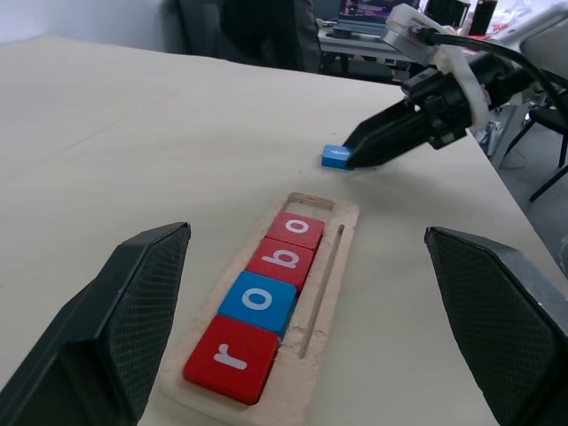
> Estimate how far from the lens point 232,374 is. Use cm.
13.0 centimeters
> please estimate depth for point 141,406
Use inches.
2.8 inches
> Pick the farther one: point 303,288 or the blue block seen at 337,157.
the blue block seen at 337,157
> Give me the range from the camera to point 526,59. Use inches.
9.9 inches
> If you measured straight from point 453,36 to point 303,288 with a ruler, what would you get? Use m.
0.221 meters
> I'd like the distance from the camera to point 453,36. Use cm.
25.7 centimeters
